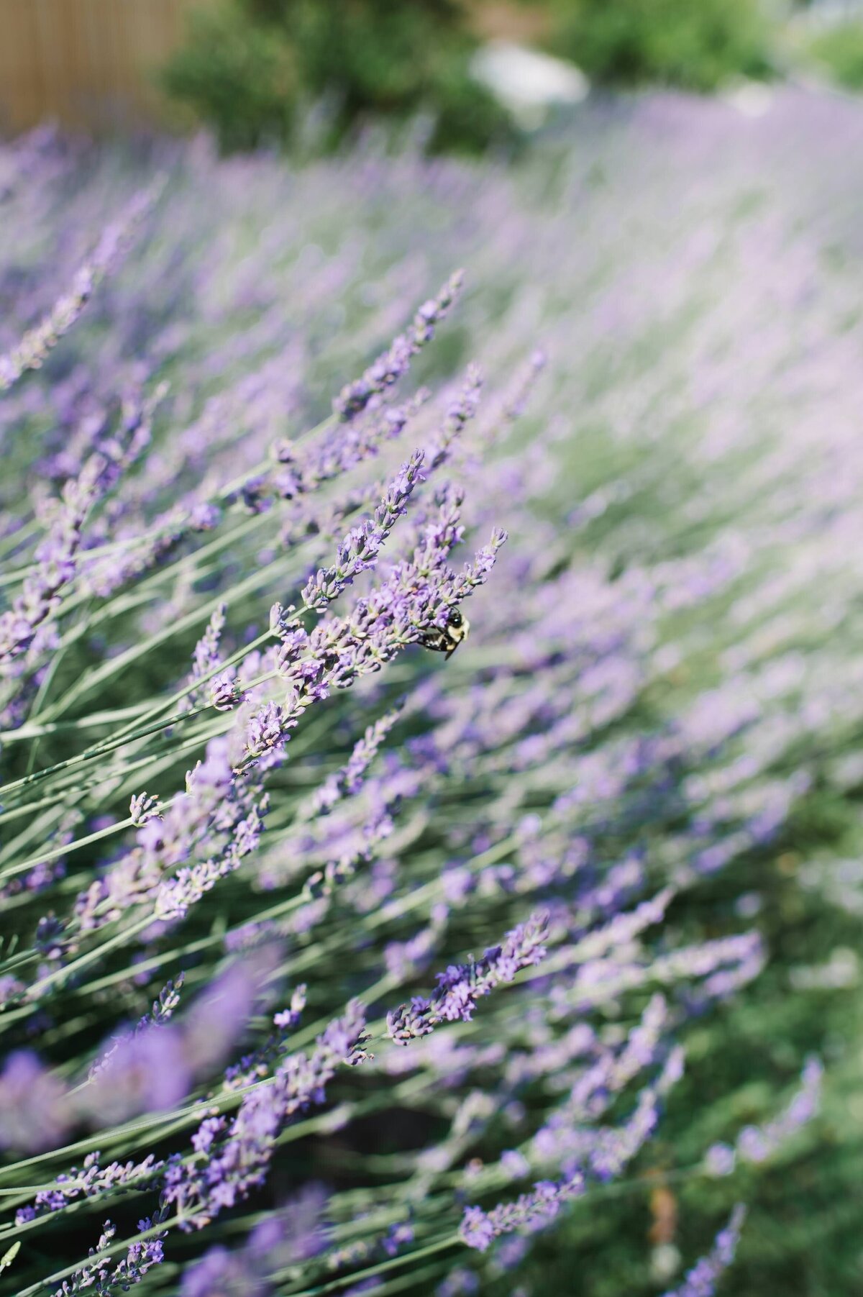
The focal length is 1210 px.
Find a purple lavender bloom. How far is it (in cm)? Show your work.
Location: (259, 1126)
Edges: (179, 1214), (363, 1017)
Size in the image = √((363 − 179)² + (1214 − 1017)²) = 270 px
True size ≈ 8.3 cm
Distance from the camera = focal length × true size / size in the image = 1210 × 8.3 / 270 = 37.2 cm
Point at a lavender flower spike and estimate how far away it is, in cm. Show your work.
Location: (364, 539)
Edges: (311, 607), (423, 453)
Size in the image = √((423 − 311)² + (607 − 453)²) = 190 px
True size ≈ 5.4 cm
Distance from the camera = focal length × true size / size in the image = 1210 × 5.4 / 190 = 34.4 cm
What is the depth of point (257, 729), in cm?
32.8
